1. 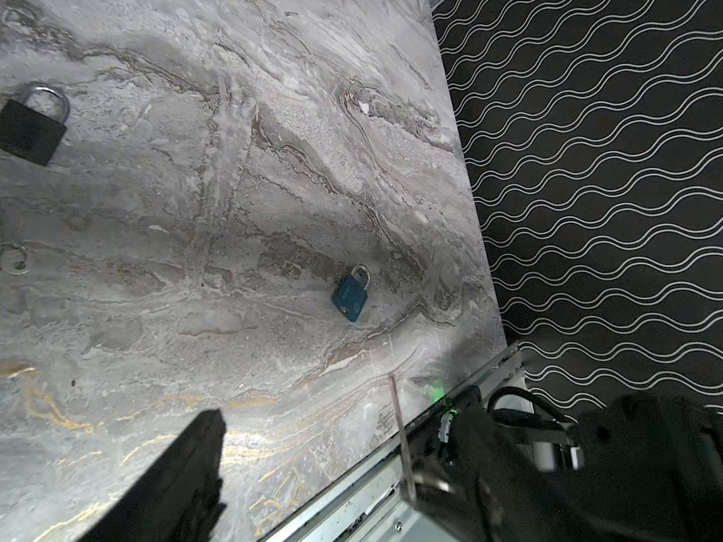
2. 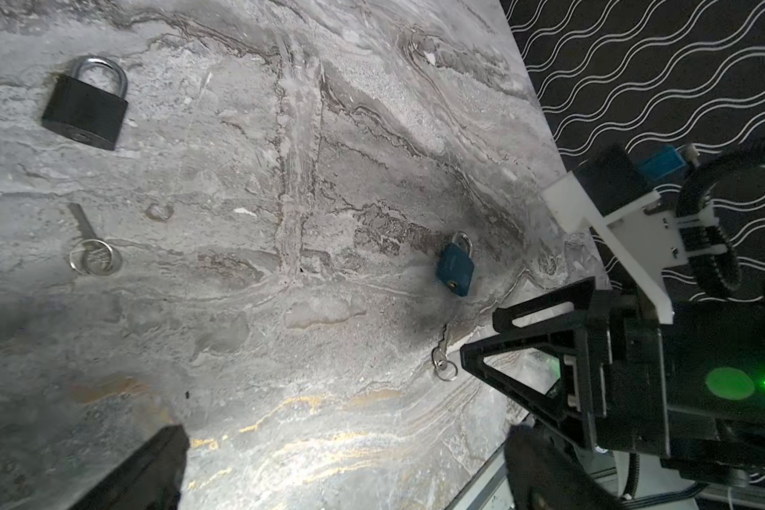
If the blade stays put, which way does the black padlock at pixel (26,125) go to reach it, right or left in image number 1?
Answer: right
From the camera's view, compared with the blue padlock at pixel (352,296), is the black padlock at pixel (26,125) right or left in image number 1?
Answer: left
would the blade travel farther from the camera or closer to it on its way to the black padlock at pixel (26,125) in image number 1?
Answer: closer
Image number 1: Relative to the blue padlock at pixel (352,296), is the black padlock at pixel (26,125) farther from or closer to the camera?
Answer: closer
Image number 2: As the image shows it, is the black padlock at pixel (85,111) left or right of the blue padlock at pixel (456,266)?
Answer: left
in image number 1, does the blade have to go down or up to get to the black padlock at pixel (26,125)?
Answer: up
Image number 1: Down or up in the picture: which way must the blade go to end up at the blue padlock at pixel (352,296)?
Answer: up
